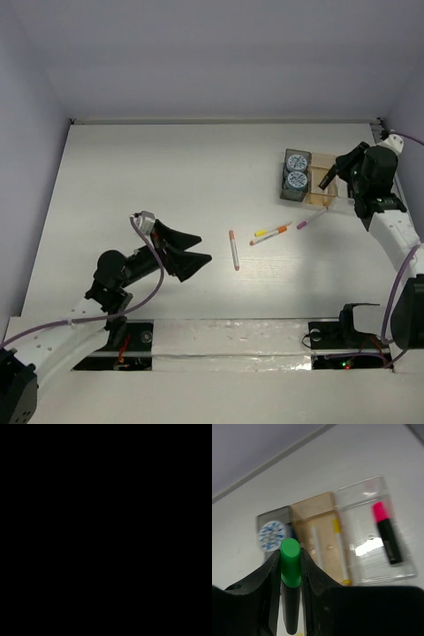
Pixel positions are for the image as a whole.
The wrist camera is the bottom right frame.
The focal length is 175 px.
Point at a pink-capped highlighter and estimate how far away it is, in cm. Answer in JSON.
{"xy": [386, 532], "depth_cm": 28.6}
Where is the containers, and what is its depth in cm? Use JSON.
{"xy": [376, 574], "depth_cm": 29.0}
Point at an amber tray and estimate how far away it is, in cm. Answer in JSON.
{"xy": [325, 503], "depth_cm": 33.2}
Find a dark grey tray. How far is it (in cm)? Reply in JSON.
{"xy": [263, 518], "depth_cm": 34.6}
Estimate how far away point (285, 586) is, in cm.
13.8
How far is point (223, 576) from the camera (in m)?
0.44
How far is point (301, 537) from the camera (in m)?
0.33
